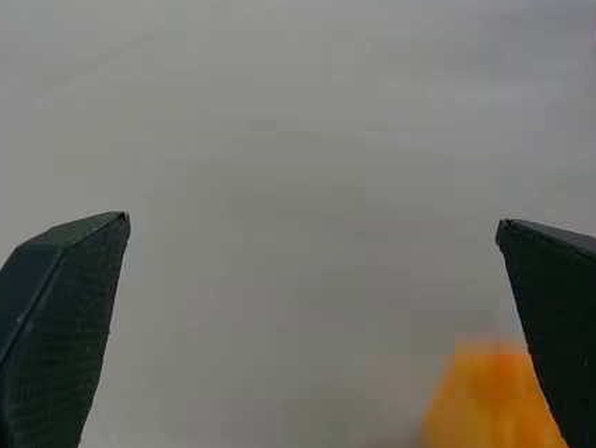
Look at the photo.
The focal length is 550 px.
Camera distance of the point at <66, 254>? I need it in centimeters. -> 7.3 centimeters
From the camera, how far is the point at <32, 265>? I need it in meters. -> 0.070 meters
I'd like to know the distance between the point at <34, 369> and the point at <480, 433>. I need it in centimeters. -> 10.7 centimeters
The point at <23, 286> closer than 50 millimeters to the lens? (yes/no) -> No
